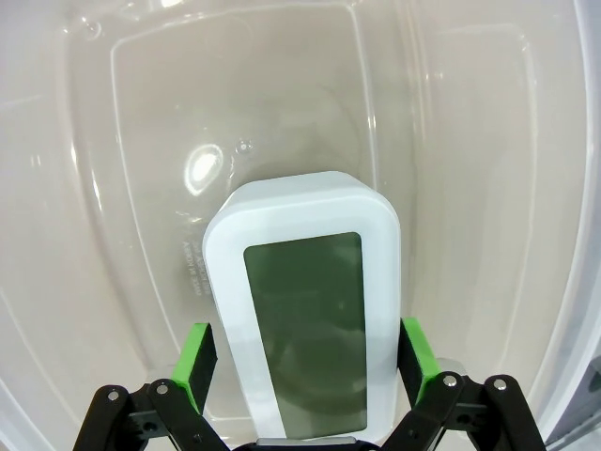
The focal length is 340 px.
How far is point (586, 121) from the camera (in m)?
0.15
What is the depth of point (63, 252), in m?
0.16
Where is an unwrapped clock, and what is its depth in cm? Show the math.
Location: (300, 283)
Edges: (217, 307), (399, 307)
Size in pixels = 399 - 217 = 182 px
Real size ~ 6.5 cm
Depth = focal length * real size / size in pixels = 340 * 6.5 / 182 = 12.1 cm
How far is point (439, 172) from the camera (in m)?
0.15
